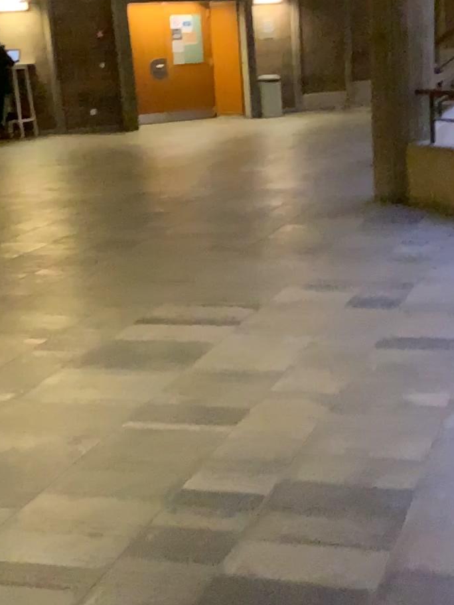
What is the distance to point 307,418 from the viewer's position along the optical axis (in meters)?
4.00

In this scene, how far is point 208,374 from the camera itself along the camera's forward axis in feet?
15.1

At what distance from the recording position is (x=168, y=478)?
11.6 feet

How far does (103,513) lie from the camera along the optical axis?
10.9 ft

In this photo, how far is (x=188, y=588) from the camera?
9.24 feet
